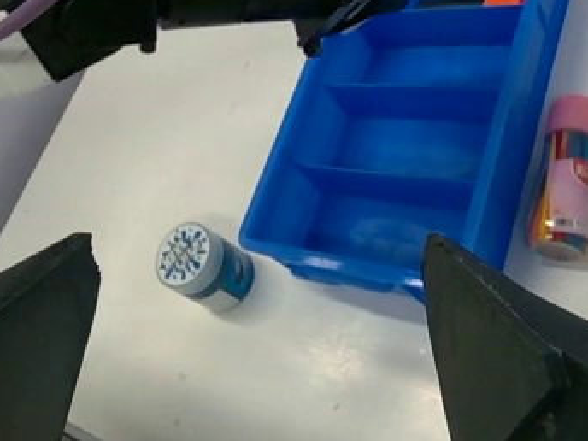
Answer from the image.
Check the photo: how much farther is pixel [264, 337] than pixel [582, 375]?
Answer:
21.1 in
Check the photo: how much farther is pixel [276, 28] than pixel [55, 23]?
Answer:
17.0 in
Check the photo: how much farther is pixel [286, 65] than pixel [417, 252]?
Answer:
7.0 in
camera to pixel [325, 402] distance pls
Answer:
22.0 in
